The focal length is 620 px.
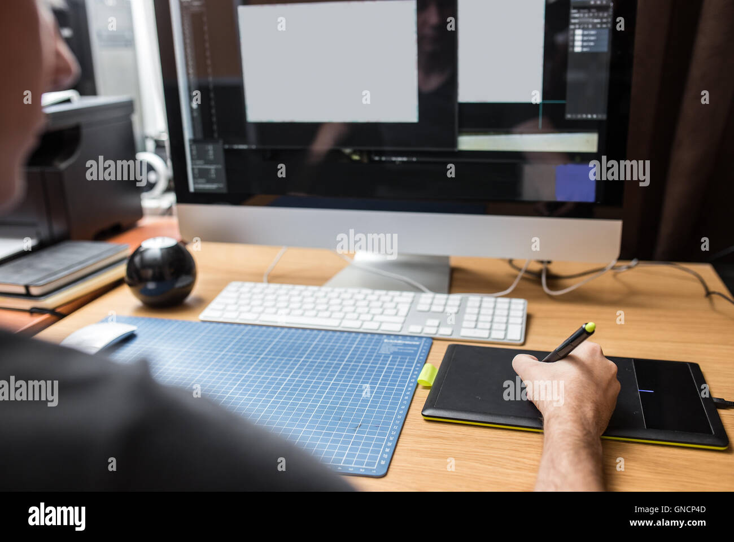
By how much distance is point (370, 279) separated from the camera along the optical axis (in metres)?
1.11

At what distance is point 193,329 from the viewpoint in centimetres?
93

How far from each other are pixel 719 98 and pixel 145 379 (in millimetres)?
1139

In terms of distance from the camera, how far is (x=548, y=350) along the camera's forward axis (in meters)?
0.84

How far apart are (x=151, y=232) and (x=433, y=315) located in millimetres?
755

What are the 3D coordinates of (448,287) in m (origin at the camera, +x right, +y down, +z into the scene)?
(0.14, 0.03, 1.08)

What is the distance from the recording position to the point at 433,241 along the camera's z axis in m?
1.02

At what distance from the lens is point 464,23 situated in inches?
35.9

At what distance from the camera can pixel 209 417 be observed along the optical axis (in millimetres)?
417

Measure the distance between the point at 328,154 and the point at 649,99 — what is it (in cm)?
65

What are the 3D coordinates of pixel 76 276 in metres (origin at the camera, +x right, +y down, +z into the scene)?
(-0.49, 0.01, 1.05)

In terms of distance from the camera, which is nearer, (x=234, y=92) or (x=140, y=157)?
(x=234, y=92)

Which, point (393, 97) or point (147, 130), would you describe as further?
point (147, 130)

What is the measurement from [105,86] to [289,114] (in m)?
0.96

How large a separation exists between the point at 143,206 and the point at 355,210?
0.75 meters

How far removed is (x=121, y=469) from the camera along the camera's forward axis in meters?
0.37

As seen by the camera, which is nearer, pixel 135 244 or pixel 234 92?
pixel 234 92

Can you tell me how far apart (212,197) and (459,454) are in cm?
66

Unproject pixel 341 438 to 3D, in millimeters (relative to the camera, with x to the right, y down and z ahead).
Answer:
(-27, 176, 656)

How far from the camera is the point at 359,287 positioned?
108cm
